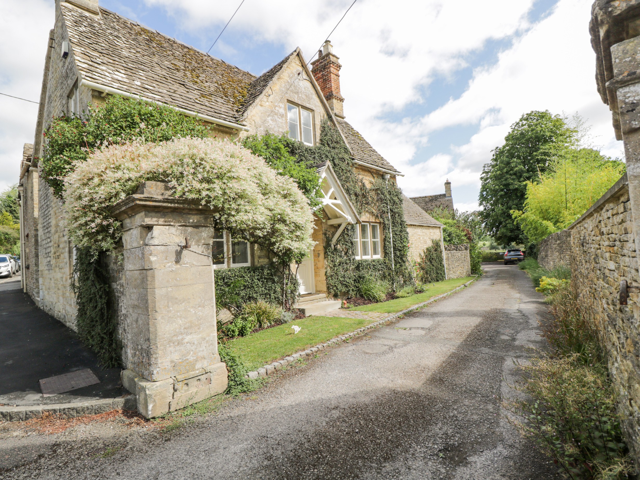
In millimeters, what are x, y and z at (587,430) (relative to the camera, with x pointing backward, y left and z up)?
(-2820, -2404, -1715)

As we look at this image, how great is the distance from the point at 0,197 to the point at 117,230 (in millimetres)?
53941

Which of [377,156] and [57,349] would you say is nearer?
[57,349]

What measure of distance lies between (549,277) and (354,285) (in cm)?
764

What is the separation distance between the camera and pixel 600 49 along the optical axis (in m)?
2.28

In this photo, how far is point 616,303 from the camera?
135 inches

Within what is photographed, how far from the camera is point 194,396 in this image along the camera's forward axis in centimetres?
445

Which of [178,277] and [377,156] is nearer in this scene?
[178,277]

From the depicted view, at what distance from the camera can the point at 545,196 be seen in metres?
16.2

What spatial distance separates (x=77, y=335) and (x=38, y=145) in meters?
8.80

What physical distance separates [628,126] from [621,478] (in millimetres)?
2626

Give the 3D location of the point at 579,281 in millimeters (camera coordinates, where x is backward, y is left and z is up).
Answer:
(-6875, -5694, -913)

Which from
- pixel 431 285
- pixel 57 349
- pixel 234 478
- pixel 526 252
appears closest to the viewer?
pixel 234 478

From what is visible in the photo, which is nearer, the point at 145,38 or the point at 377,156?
the point at 145,38

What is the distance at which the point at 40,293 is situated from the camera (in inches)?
485

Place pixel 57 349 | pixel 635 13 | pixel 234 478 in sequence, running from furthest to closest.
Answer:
1. pixel 57 349
2. pixel 234 478
3. pixel 635 13

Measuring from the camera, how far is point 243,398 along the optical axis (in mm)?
4652

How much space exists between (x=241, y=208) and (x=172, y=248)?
1.35 m

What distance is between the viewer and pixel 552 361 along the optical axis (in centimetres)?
447

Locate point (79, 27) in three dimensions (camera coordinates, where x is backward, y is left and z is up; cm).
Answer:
(-868, 665, 590)

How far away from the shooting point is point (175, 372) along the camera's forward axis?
4.33m

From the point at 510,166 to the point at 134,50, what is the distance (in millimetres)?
31067

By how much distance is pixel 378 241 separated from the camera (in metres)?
14.5
